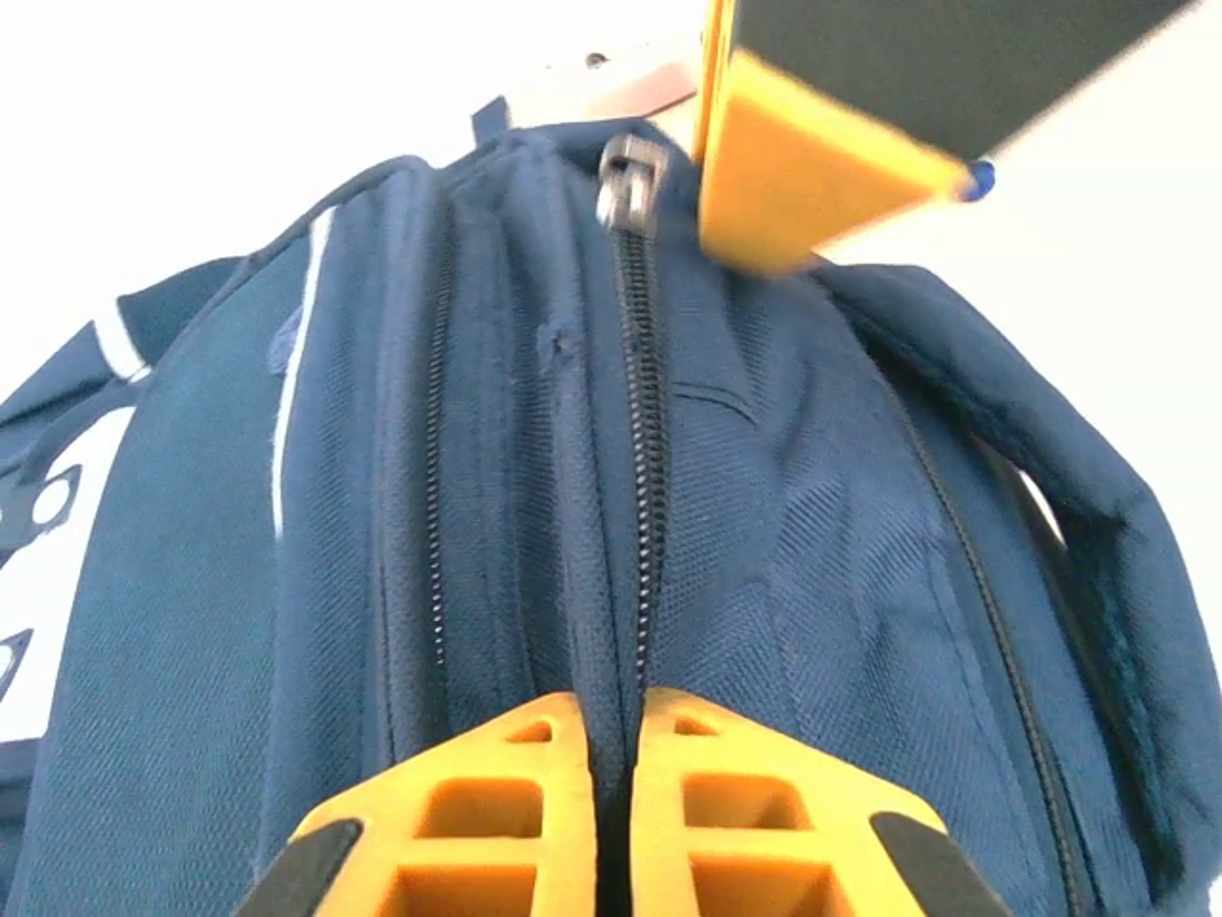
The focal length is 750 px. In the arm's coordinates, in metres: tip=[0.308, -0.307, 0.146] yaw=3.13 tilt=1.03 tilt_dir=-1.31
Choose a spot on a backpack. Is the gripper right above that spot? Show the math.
Backpack: pixel (468, 449)
Spot straight below the gripper: (821, 811)
Gap right in the image ~ -0.022 m
Gap up in the image ~ 0.043 m
Image right, in the arm's axes = (cos(yaw), sin(yaw)) = (cos(3.13), sin(3.13)) = (-1.000, 0.012)
Image up, in the arm's axes = (-sin(yaw), cos(yaw)) = (-0.012, -1.000)
Move = gap right * image right + gap up * image up = -0.022 * (-1.000, 0.012) + 0.043 * (-0.012, -1.000) = (0.021, -0.043) m
Target = tip + move = (0.308, -0.307) + (0.021, -0.043) = (0.329, -0.350) m
Length of the move = sqrt(0.021**2 + (-0.043)**2) = 0.048 m
Lined up (within 0.02 m)? 0.048 >= 0.02, so no
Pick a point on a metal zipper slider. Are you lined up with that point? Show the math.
Metal zipper slider: pixel (621, 209)
Spot straight below the gripper: (821, 811)
Gap right in the image ~ 0.010 m (as if seen from straight overhead; perspective puts the point's pixel left of the landing spot)
Gap up in the image ~ 0.067 m
Image right, in the arm's axes = (cos(yaw), sin(yaw)) = (cos(3.13), sin(3.13)) = (-1.000, 0.012)
Image up, in the arm's axes = (-sin(yaw), cos(yaw)) = (-0.012, -1.000)
Move = gap right * image right + gap up * image up = 0.010 * (-1.000, 0.012) + 0.067 * (-0.012, -1.000) = (-0.011, -0.067) m
Target = tip + move = (0.308, -0.307) + (-0.011, -0.067) = (0.297, -0.374) m
Length of the move = sqrt((-0.011)**2 + (-0.067)**2) = 0.068 m
Lined up (within 0.02 m)? 0.068 >= 0.02, so no
